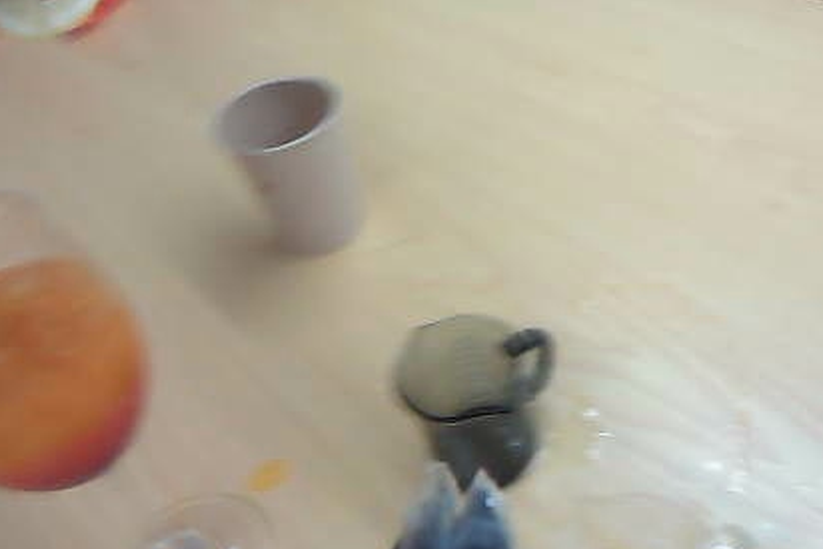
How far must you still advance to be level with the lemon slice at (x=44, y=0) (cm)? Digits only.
25.9
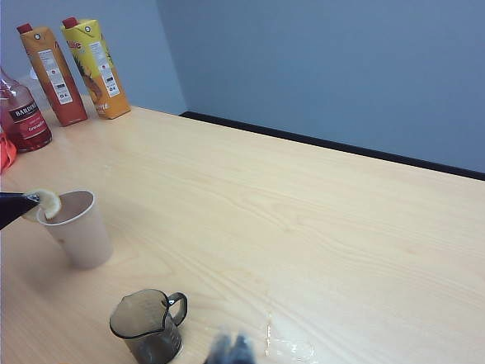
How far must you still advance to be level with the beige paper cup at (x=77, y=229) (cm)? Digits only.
32.0
